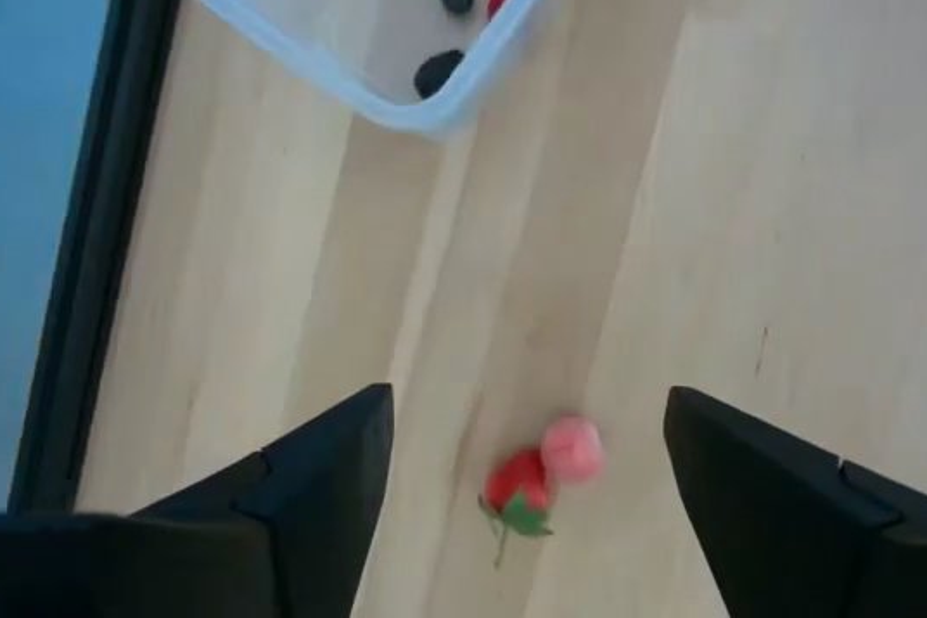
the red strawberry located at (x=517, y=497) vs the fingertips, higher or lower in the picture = Lower.
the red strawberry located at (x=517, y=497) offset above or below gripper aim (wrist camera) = Down by 104 millimetres.
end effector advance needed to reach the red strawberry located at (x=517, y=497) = 105 millimetres.
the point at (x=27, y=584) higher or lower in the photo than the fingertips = Lower.
